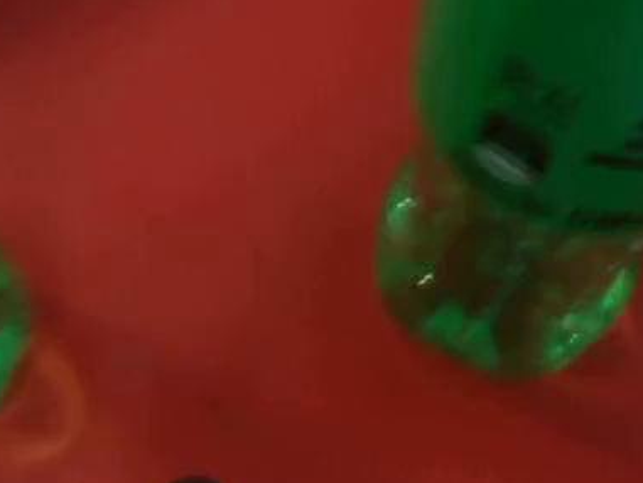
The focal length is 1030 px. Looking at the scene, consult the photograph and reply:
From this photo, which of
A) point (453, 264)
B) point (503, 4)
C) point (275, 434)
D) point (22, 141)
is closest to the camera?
point (503, 4)

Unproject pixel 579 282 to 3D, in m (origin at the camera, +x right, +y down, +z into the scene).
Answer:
(0.051, 0.008, 0.207)

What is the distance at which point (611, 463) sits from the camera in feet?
0.80

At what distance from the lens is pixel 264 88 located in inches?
11.07

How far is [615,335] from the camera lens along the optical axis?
0.843ft

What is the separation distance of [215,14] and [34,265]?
0.287 feet

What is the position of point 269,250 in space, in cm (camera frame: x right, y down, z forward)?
(-1.3, 0.2, 26.4)

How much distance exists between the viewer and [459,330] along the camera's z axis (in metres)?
0.24

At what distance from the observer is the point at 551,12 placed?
129mm

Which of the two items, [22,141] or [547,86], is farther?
[22,141]

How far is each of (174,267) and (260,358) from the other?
33 millimetres

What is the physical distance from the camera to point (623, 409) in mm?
250

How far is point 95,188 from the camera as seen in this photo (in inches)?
10.55

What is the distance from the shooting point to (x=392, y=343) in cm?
25.5

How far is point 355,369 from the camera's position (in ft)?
0.83

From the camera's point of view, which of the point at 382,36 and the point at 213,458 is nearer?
the point at 213,458

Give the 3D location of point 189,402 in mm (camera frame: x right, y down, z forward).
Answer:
(-32, 39, 248)

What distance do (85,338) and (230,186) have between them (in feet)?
0.18

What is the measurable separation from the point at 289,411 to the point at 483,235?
0.07 metres

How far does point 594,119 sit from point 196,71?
160 millimetres

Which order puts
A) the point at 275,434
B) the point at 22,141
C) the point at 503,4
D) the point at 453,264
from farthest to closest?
the point at 22,141
the point at 275,434
the point at 453,264
the point at 503,4

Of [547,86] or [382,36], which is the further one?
[382,36]

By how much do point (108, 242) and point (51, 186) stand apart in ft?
0.07
